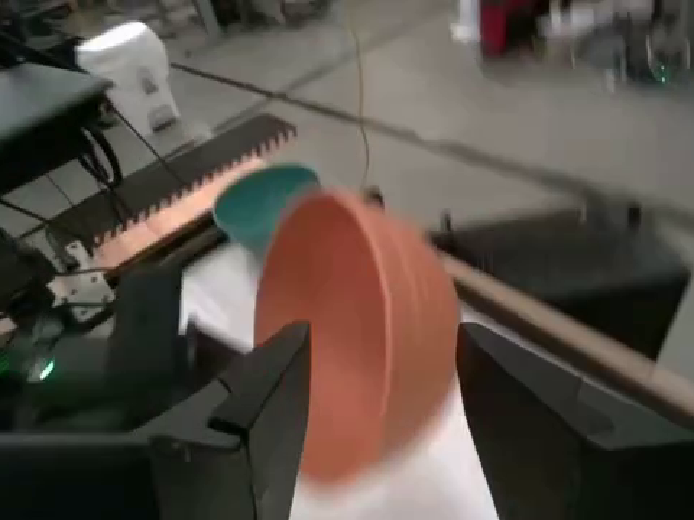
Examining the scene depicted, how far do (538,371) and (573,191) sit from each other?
1.82 meters

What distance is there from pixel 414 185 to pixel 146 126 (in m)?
1.83

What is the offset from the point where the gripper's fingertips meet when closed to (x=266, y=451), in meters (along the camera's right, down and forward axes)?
(-0.020, 0.010, -0.040)

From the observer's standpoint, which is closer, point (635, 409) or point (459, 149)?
point (635, 409)

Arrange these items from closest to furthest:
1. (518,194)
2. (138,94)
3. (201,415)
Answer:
(201,415) < (518,194) < (138,94)

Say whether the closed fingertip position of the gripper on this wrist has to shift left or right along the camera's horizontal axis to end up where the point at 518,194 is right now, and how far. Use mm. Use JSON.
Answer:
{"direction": "right", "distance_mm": 633}

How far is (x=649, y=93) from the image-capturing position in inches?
82.61

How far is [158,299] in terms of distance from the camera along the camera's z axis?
0.24 metres

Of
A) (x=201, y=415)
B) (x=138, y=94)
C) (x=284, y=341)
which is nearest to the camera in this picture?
(x=201, y=415)

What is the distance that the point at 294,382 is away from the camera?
0.09m

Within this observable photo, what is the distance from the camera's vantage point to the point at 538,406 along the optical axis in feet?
0.23

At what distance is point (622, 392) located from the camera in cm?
41.0

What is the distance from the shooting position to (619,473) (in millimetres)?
53

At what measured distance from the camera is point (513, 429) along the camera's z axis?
0.08 metres

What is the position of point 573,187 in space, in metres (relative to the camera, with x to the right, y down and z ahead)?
(0.827, -0.267, 1.710)

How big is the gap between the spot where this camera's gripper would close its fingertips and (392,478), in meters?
0.35

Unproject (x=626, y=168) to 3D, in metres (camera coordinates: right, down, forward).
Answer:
(1.041, -0.342, 1.742)

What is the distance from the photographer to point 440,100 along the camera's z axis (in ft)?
8.34

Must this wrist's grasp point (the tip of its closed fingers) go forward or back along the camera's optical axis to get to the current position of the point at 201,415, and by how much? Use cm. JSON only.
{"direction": "back", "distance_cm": 4.8}

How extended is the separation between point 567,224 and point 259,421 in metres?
0.93

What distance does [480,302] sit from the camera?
49.6 centimetres

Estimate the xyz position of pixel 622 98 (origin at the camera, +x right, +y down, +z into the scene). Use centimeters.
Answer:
(124.4, -72.8, 211.3)

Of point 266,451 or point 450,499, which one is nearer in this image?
point 266,451

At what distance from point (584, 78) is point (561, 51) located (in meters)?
0.39

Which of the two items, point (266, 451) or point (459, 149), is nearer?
point (266, 451)

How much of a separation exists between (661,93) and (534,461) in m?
2.54

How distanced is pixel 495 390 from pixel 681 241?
1.66 meters
